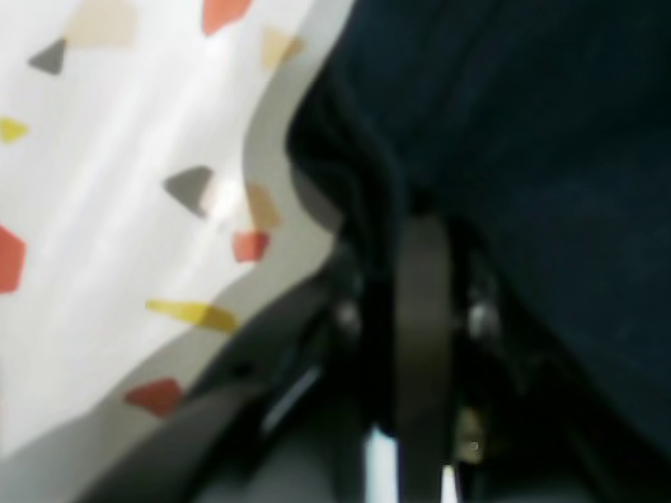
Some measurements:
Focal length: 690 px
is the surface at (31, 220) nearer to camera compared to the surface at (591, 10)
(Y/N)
Y
